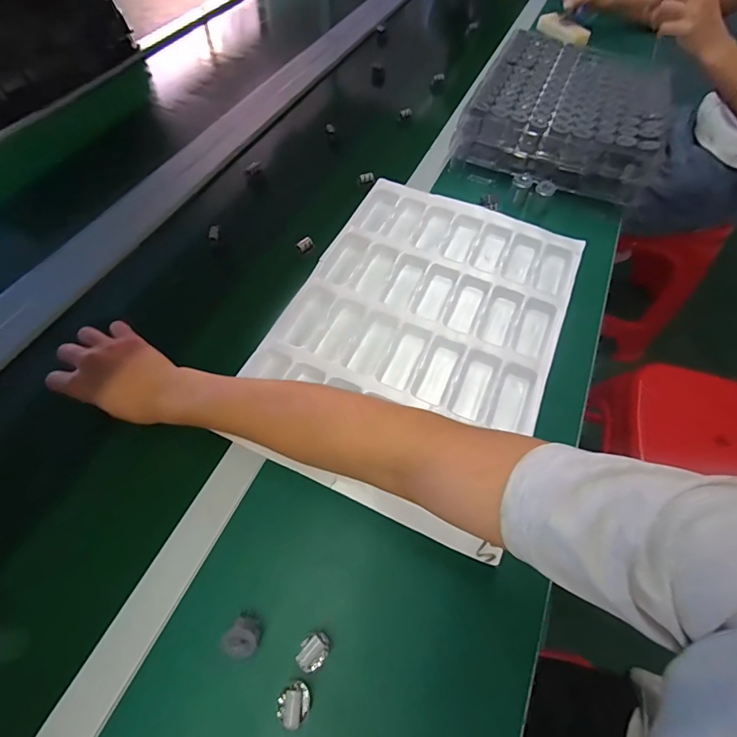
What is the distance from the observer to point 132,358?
1.313 ft

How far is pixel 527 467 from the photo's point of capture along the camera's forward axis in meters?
0.242

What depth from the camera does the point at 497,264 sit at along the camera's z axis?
1.840 ft

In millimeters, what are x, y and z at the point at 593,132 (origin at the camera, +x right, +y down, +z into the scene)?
(327, -342, 601)

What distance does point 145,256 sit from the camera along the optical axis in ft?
2.865

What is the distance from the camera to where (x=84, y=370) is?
0.393 metres

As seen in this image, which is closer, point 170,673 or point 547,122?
point 170,673

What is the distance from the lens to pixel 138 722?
1.071 ft

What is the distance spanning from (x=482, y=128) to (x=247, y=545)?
65.9 cm

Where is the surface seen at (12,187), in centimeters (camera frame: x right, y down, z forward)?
(-77.3, -39.2, 89.0)

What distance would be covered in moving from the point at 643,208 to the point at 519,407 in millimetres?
794

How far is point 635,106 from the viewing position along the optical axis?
25.80 inches

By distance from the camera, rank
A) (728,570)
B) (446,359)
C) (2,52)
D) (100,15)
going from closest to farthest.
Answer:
(728,570) < (446,359) < (2,52) < (100,15)

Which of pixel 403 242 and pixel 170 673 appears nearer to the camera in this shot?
pixel 170 673

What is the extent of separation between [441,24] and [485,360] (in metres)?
1.581

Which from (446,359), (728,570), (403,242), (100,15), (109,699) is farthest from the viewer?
(100,15)

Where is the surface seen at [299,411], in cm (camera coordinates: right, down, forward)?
(-5.6, 3.5, 33.7)

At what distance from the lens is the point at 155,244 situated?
2.890 feet

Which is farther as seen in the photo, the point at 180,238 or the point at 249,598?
the point at 180,238

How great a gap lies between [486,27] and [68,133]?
1.192m

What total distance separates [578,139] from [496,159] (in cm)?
11.6

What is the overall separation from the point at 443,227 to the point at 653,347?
91.1 cm

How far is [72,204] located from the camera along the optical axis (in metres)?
0.968
